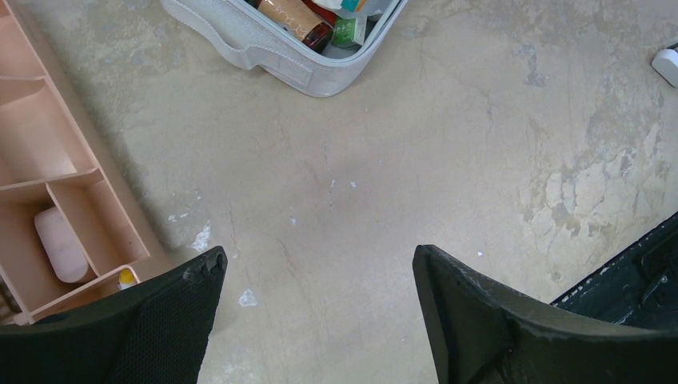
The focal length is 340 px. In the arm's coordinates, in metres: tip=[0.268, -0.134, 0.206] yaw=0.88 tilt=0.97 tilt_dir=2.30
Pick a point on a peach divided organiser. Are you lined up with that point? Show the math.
Peach divided organiser: pixel (55, 164)
Spot straight below the gripper: (292, 243)
Offset right in the image ~ -0.192 m
Offset up in the image ~ 0.063 m
Image right, in the arm's axes = (cos(yaw), sin(yaw)) = (cos(0.88), sin(0.88)) = (0.637, 0.771)
Image up, in the arm's axes = (-sin(yaw), cos(yaw)) = (-0.771, 0.637)
Move = offset right * image right + offset up * image up = -0.192 * (0.637, 0.771) + 0.063 * (-0.771, 0.637) = (-0.171, -0.108) m
New position = tip + move = (0.268, -0.134) + (-0.171, -0.108) = (0.097, -0.242) m
Length of the move = sqrt((-0.171)**2 + (-0.108)**2) = 0.202 m
Lined up (within 0.02 m)? 0.202 >= 0.02, so no
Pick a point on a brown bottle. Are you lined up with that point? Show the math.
Brown bottle: pixel (305, 23)
Spot straight below the gripper: (292, 243)
Offset right in the image ~ 0.002 m
Offset up in the image ~ 0.194 m
Image right, in the arm's axes = (cos(yaw), sin(yaw)) = (cos(0.88), sin(0.88)) = (0.637, 0.771)
Image up, in the arm's axes = (-sin(yaw), cos(yaw)) = (-0.771, 0.637)
Move = offset right * image right + offset up * image up = 0.002 * (0.637, 0.771) + 0.194 * (-0.771, 0.637) = (-0.148, 0.125) m
New position = tip + move = (0.268, -0.134) + (-0.148, 0.125) = (0.120, -0.009) m
Length of the move = sqrt((-0.148)**2 + 0.125**2) = 0.194 m
Lined up (within 0.02 m)? 0.194 >= 0.02, so no
